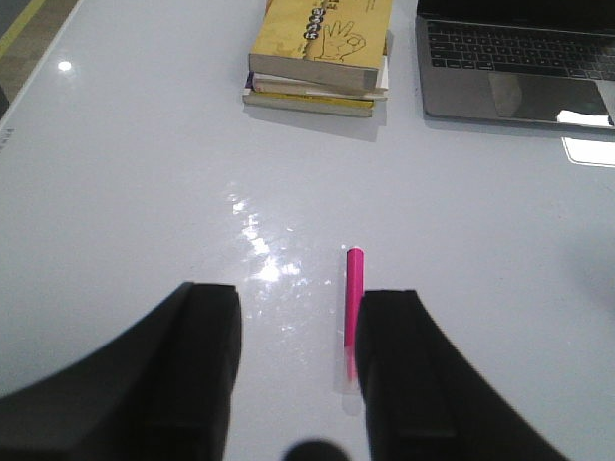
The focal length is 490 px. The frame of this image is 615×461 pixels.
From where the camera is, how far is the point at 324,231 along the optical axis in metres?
0.476

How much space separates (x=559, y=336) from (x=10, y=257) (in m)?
0.485

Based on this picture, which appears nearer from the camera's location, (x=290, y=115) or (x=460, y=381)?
(x=460, y=381)

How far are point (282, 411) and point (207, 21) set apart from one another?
0.530m

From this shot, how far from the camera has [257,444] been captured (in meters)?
0.365

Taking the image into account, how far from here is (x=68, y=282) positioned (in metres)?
0.430

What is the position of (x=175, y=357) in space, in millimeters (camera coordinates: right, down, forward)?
(-24, 23, 90)

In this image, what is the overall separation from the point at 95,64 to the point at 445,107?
43.2cm

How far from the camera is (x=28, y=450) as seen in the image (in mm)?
56

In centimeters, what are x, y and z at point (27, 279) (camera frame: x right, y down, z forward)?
(-24.4, 4.2, 43.0)

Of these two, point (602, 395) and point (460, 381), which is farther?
point (602, 395)

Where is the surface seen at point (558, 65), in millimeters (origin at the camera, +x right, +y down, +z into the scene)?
(326, -215, 633)

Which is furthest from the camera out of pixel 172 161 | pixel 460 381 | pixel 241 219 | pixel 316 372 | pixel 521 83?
pixel 521 83

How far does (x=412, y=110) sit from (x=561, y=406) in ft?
1.145

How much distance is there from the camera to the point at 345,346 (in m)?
0.406

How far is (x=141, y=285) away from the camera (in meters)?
0.432

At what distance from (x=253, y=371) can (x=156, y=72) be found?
0.397 meters

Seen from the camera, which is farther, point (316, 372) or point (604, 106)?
point (604, 106)

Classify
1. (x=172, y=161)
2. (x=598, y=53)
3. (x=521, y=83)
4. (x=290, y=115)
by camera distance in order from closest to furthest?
1. (x=172, y=161)
2. (x=290, y=115)
3. (x=521, y=83)
4. (x=598, y=53)

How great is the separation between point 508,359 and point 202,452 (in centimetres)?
38.8

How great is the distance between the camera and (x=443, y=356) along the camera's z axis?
0.301ft

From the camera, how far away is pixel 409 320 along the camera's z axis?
0.340 feet

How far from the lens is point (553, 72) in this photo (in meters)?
0.624
